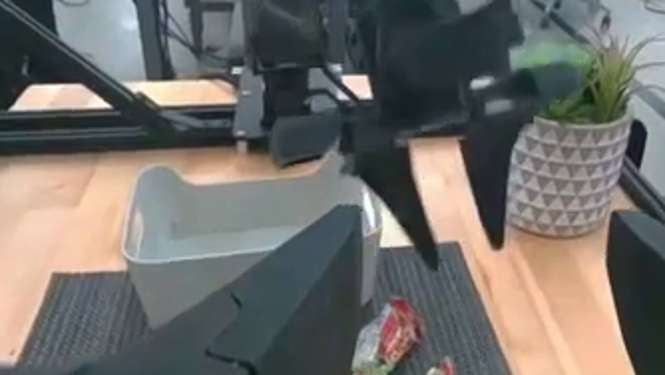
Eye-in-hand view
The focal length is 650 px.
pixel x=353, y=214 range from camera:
102 millimeters.
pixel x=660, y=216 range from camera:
616 millimeters.
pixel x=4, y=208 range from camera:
688 millimeters.
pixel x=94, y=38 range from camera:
2991 millimeters.
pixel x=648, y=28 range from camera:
3698 millimeters.
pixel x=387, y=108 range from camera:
352 millimeters.
